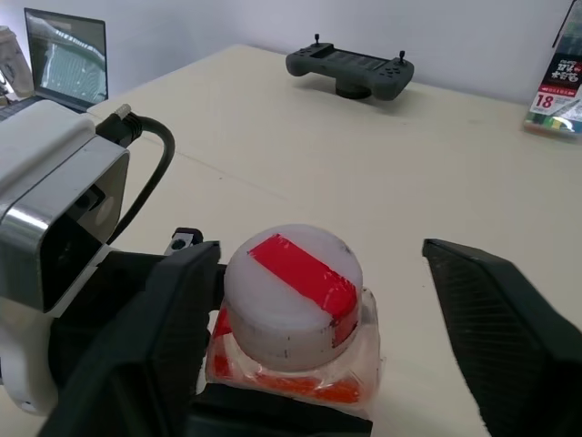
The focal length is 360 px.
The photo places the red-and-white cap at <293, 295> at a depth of 3.6 inches.
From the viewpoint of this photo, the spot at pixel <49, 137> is 3.8 inches away.
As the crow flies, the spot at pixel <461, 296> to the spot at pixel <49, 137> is 4.4 inches.
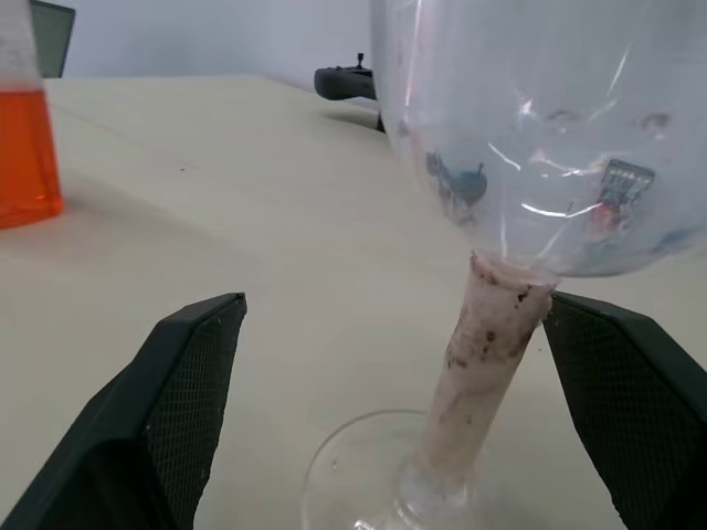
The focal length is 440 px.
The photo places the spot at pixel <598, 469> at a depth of 3.0 inches.
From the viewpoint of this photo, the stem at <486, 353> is 3.3 inches away.
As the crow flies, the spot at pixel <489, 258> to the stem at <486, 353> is 0.9 inches.
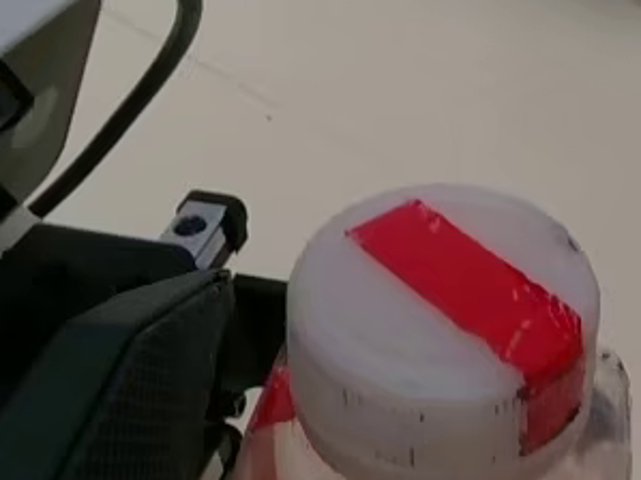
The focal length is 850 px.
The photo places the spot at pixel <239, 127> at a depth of 17.9 inches.
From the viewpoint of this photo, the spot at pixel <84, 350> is 3.1 inches away.
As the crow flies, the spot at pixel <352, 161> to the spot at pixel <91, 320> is 13.9 inches.
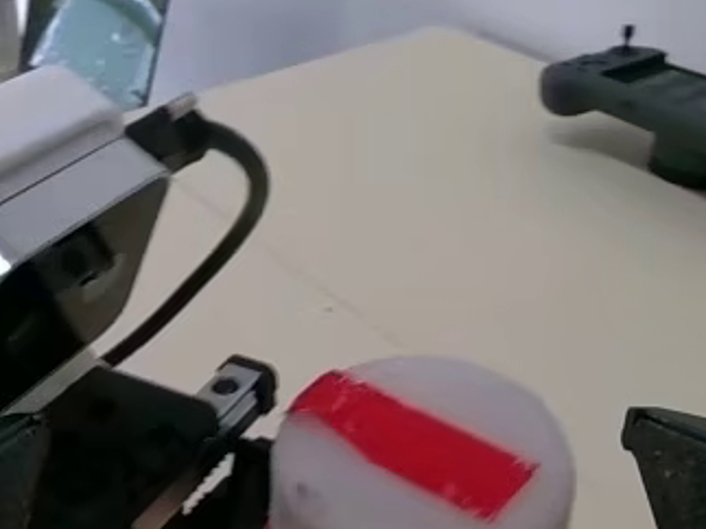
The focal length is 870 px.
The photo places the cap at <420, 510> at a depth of 4.0 inches.
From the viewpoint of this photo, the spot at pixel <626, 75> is 25.6 inches away.
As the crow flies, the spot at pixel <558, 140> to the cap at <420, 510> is 24.1 inches.
